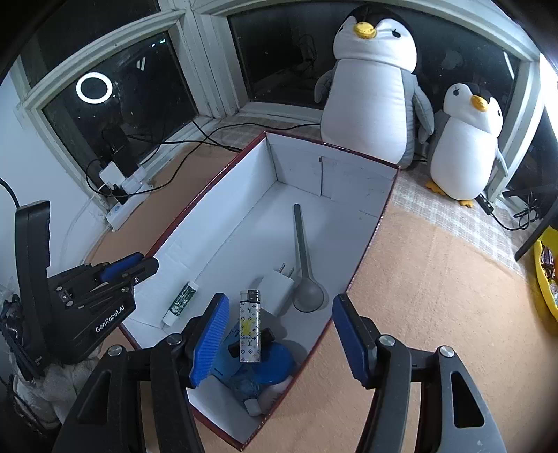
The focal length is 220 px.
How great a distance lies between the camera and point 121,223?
0.379 metres

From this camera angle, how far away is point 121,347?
6.1cm

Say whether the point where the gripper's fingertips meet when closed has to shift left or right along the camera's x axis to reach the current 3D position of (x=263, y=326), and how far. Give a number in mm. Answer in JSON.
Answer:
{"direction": "left", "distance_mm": 21}

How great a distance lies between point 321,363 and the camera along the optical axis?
8.35 inches

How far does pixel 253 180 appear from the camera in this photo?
307 mm

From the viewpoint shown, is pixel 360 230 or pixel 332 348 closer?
pixel 332 348

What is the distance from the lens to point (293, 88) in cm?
47.7

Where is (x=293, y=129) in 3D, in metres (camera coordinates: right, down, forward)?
(0.032, -0.262, 0.454)

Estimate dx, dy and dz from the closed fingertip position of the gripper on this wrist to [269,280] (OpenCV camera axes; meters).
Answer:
(-0.013, 0.008, 0.119)

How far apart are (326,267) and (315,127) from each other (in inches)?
13.65

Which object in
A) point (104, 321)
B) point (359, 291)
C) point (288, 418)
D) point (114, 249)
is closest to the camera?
point (104, 321)

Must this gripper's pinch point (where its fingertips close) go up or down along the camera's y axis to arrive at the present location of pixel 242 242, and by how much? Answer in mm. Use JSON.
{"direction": "up", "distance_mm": 36}

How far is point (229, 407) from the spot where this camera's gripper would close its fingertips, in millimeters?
139

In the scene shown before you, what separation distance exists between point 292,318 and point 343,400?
119 millimetres

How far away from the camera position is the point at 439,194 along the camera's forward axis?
305 millimetres

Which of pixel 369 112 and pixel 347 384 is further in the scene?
pixel 369 112

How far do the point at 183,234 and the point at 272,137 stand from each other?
17.9 cm

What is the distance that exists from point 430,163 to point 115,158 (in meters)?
0.618

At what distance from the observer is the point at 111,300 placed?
0.393ft

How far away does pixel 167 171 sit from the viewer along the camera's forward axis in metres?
0.449

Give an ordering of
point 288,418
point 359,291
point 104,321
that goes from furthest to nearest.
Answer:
point 359,291, point 288,418, point 104,321

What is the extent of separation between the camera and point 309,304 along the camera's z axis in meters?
0.250

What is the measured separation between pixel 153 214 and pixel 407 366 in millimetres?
449

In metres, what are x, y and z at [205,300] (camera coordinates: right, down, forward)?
(-0.100, 0.079, 0.270)

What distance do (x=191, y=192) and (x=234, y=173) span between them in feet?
0.557

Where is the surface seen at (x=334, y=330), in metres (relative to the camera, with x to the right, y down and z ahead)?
(0.063, 0.103, 0.230)
